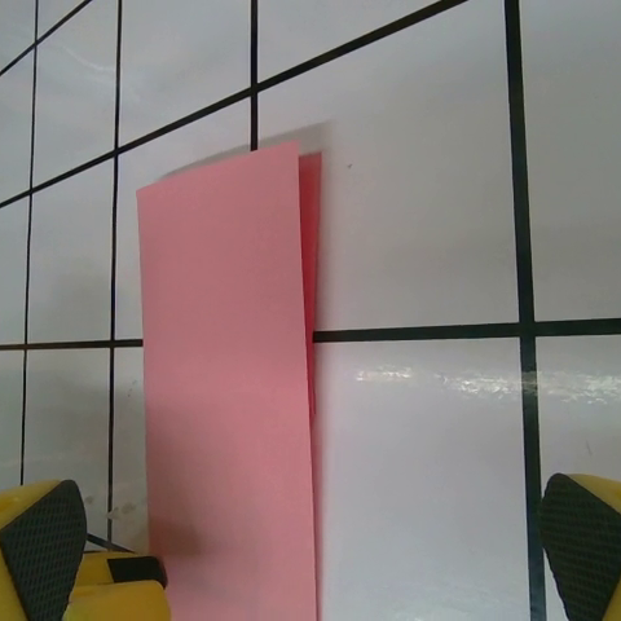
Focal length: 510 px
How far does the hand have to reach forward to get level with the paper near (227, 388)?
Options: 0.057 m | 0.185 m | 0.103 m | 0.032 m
0.103 m
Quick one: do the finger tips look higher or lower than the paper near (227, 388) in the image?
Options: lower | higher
lower
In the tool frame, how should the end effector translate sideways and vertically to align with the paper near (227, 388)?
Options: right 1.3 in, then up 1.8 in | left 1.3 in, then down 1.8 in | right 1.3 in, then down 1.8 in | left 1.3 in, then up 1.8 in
left 1.3 in, then down 1.8 in
